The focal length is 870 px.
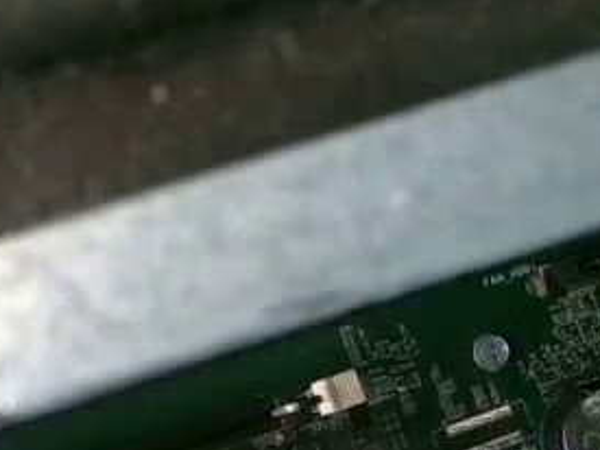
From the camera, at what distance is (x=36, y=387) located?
0.024 meters

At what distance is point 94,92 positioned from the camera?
0.027m

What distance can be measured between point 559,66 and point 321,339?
154mm

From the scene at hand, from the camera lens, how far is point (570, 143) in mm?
31

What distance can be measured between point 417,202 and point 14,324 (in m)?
0.013

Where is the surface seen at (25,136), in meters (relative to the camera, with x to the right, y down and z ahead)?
(-0.008, -0.003, 0.026)

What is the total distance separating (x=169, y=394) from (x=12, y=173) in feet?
0.493

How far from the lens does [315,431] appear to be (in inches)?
6.80

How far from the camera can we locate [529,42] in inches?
1.24

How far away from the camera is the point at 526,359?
193mm

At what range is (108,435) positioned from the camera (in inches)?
6.49

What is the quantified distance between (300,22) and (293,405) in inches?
5.81

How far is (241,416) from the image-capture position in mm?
172

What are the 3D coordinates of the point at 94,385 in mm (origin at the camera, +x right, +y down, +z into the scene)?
(-6, 5, 25)

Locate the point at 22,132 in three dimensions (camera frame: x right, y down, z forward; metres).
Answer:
(-0.009, -0.003, 0.026)

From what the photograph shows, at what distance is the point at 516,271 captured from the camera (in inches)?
7.78
